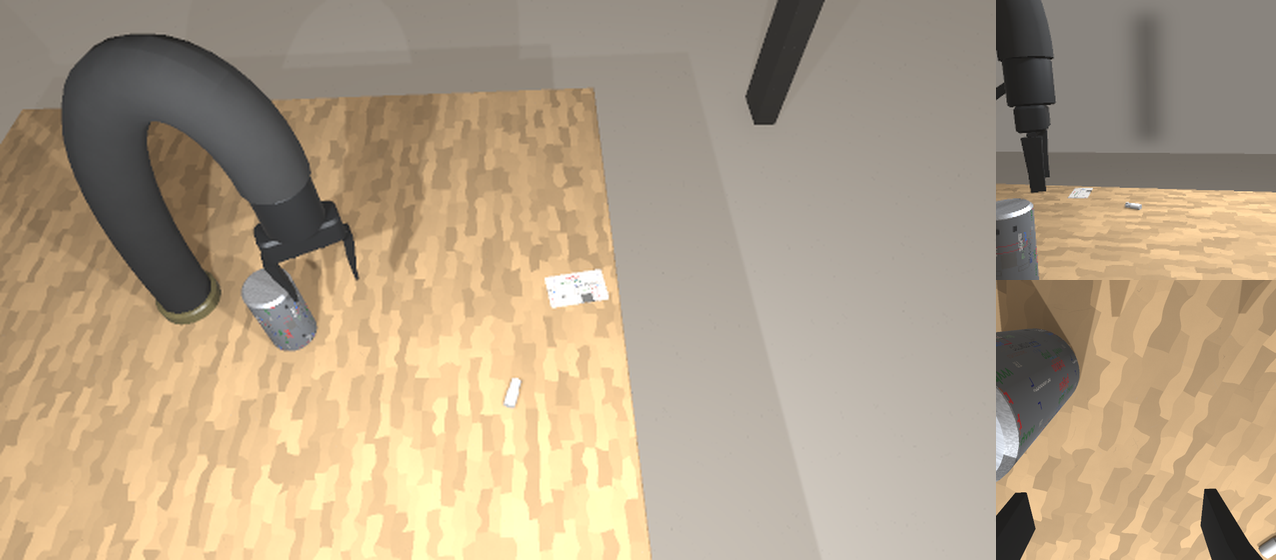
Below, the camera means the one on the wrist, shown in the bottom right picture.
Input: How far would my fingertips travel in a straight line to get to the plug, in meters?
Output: 0.274 meters
